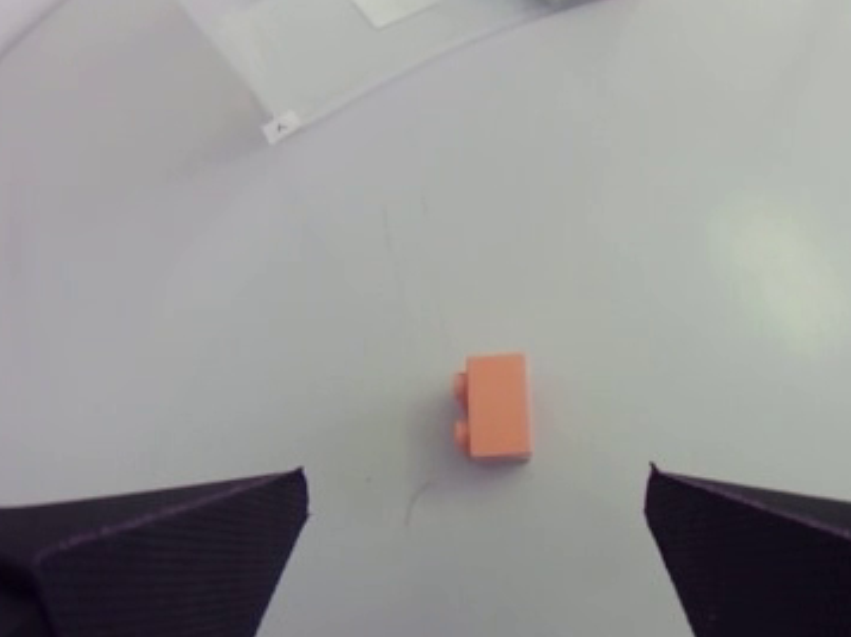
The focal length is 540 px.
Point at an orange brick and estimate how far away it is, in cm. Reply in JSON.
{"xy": [498, 407], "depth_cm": 16.4}
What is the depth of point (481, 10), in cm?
25.4
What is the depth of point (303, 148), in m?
0.24
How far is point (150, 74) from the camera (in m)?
0.27
